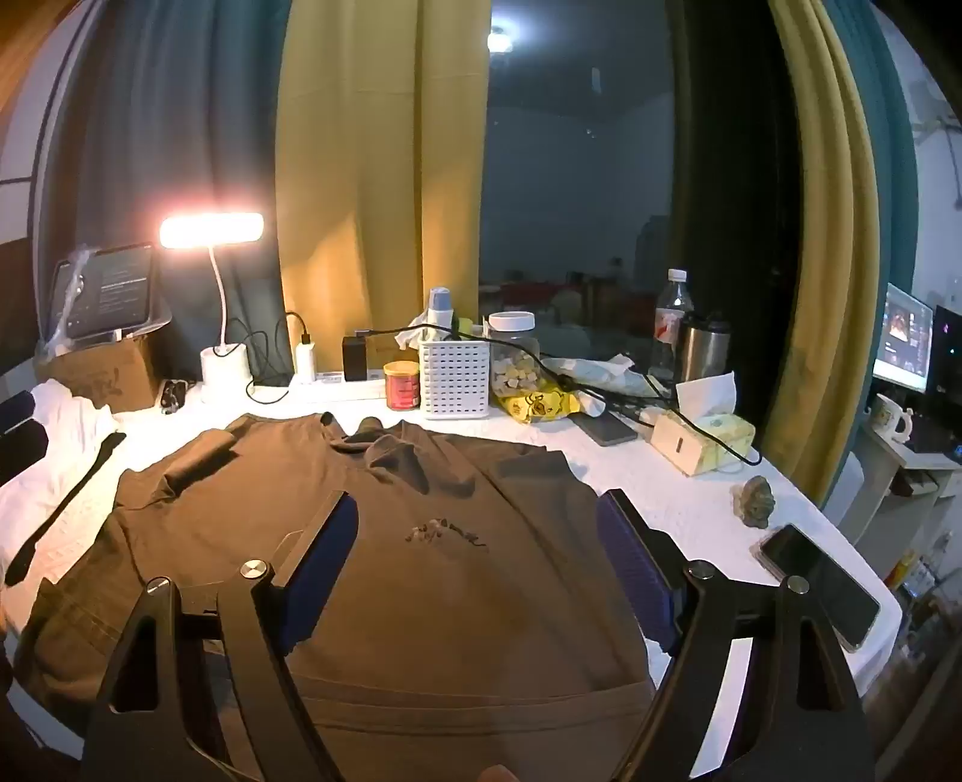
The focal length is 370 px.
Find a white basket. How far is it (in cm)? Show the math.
Position in the image: (452, 367)
Edge pixels: (454, 340), (455, 418)
Size in pixels = sqrt((455 - 454)^2 + (418 - 340)^2) = 78 px
True size ≈ 10.9 cm
Distance from the camera = focal length * true size / size in pixels = 370 * 10.9 / 78 = 51.7 cm
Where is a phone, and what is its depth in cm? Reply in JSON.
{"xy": [606, 430], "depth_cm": 47.6}
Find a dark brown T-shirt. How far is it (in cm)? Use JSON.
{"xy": [475, 636], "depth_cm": 21.2}
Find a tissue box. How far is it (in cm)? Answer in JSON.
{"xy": [679, 444], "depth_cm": 39.2}
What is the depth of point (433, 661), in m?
0.192
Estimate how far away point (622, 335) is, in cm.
86.8
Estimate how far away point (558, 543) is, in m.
0.285
